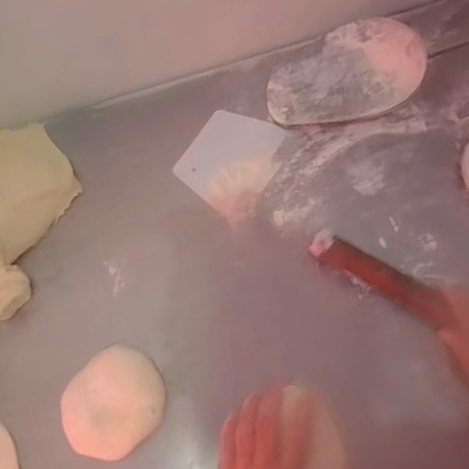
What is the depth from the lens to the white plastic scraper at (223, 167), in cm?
57.0
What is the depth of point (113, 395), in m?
0.414
